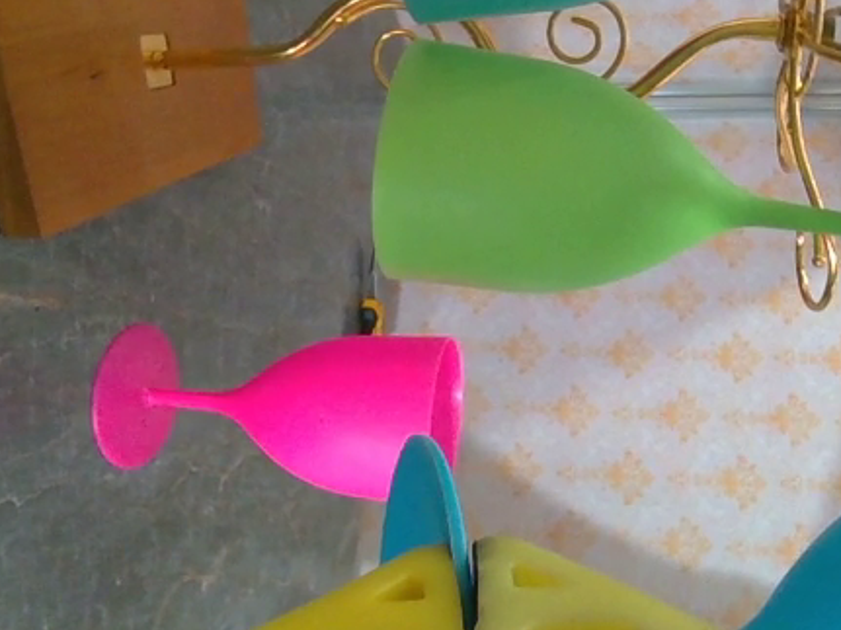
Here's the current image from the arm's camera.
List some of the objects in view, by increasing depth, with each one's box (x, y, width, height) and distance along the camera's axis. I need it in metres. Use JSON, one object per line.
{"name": "pink plastic wine glass", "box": [92, 324, 372, 177], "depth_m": 0.347}
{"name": "yellow black screwdriver", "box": [359, 250, 25, 85], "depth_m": 0.792}

